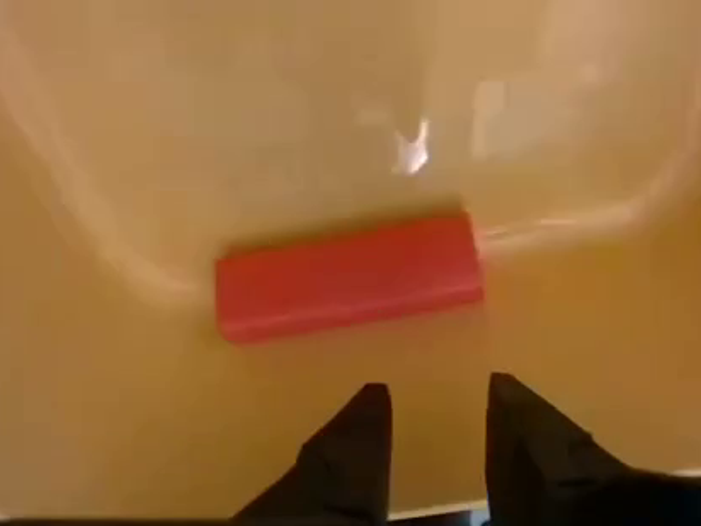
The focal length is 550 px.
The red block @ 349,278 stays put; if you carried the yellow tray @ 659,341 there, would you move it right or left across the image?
left

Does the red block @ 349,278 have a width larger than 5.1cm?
no

